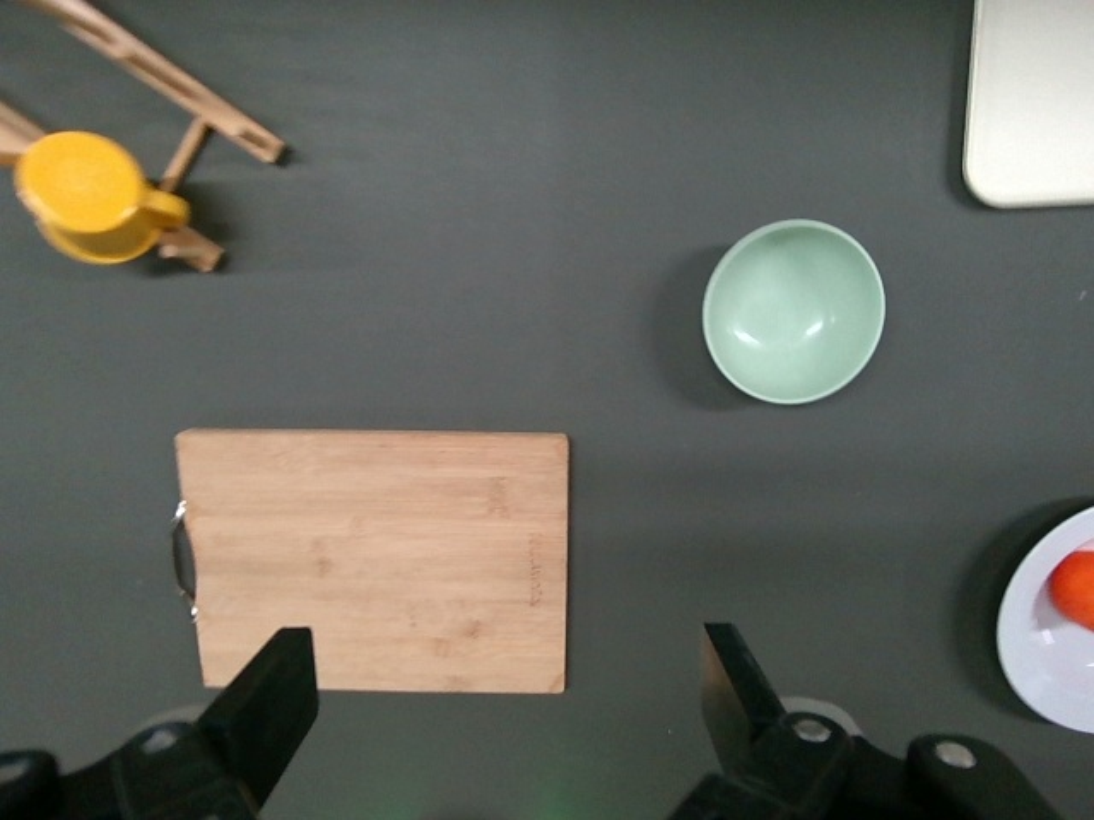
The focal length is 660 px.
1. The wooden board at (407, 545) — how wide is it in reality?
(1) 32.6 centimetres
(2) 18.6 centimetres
(1)
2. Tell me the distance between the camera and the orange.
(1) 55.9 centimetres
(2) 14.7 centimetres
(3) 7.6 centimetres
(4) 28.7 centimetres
(1)
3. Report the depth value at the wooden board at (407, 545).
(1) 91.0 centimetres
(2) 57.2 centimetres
(2)
